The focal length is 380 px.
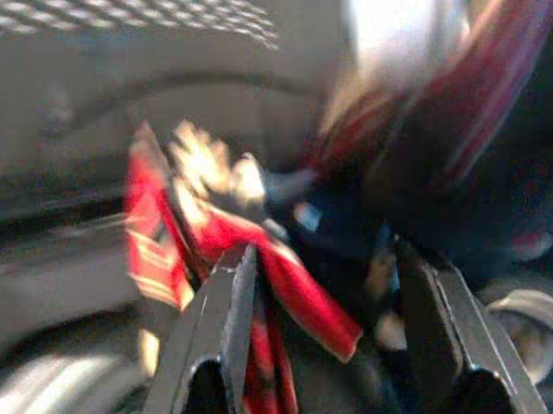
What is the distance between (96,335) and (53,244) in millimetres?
110

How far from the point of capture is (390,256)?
0.364 ft

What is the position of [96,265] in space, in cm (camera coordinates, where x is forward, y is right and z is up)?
(30.6, -14.6, -4.8)

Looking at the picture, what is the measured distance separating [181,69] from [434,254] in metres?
0.28

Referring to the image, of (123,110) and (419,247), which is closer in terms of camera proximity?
(419,247)

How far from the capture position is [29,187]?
0.29 m

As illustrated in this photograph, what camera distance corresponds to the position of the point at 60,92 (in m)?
0.27

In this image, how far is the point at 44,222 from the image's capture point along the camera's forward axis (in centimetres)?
29.5

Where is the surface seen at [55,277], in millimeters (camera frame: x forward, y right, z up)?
(294, -173, -55)

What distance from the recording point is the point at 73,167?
300mm

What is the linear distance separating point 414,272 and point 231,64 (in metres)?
0.28

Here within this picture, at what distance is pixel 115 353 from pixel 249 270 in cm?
34.0

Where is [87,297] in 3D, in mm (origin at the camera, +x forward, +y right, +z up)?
(315, -159, -76)

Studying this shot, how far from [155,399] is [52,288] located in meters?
0.28

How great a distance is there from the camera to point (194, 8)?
29.0cm

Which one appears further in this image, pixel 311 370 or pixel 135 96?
pixel 135 96

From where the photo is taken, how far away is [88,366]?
1.165 feet

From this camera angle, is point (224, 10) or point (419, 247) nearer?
point (419, 247)

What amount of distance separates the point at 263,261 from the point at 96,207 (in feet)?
0.83

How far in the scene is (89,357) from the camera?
1.160ft

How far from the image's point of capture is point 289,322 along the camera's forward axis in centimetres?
10.7
